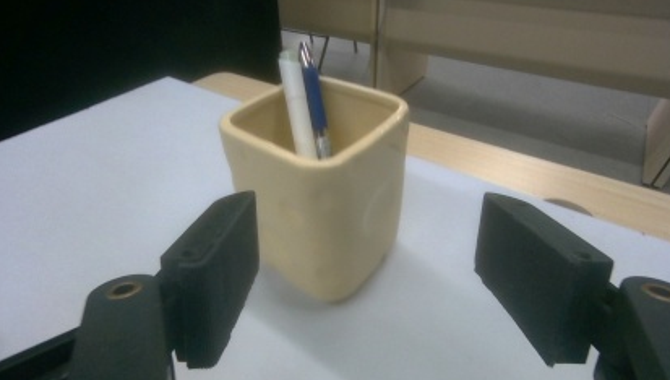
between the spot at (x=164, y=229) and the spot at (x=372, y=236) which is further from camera the spot at (x=164, y=229)
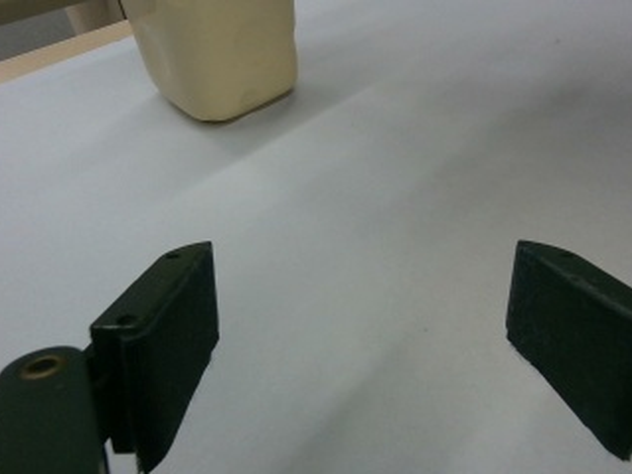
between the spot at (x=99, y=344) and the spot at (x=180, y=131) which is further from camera the spot at (x=180, y=131)
